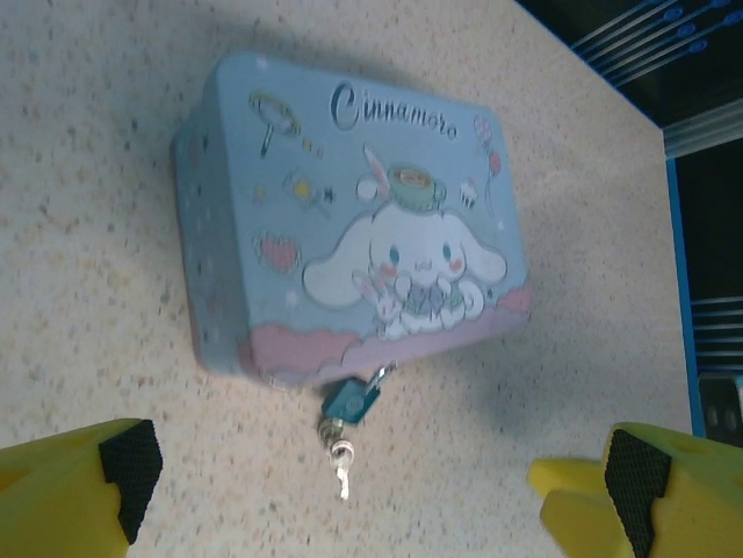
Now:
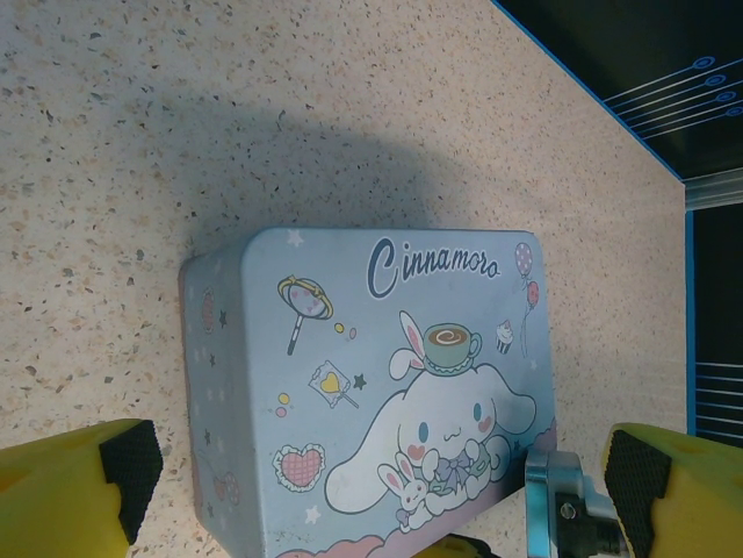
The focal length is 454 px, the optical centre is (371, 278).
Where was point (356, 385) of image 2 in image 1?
[326, 197]
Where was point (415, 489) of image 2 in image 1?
[389, 305]
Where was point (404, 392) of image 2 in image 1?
[372, 215]
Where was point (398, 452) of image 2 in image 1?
[371, 267]
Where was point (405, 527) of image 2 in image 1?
[382, 335]
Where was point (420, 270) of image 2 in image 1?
[381, 116]
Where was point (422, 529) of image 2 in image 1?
[398, 342]
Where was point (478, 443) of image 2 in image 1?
[450, 281]
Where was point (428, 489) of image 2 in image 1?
[403, 309]
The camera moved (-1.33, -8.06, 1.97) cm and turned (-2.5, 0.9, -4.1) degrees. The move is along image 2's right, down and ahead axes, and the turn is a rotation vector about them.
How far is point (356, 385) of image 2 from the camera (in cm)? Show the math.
In image 1: (326, 197)
Lens distortion: small
With the camera's turn undone = (326, 197) rotated by (2.5, -0.9, 4.1) degrees = (325, 173)
Disparity in y = 173 - 385 = -212 px
Pixels from centre = 173 - 278 = -105 px
Depth = (focal length * move down - pixels from centre * move ahead) / disparity = (454 * (-8.06) - (-105) * 1.97) / (-212) = (-3659.24 - (-206.85)) / (-212) = -3452.39 / (-212) = 16.3 cm
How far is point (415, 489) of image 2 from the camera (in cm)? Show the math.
In image 1: (389, 305)
Lens distortion: small
With the camera's turn undone = (389, 305) rotated by (2.5, -0.9, 4.1) degrees = (381, 286)
Disparity in y = 286 - 489 = -203 px
Pixels from centre = 286 - 278 = 8 px
Depth = (focal length * move down - pixels from centre * move ahead) / disparity = (454 * (-8.06) - 8 * 1.97) / (-203) = (-3659.24 - 15.76) / (-203) = -3675 / (-203) = 18.1 cm
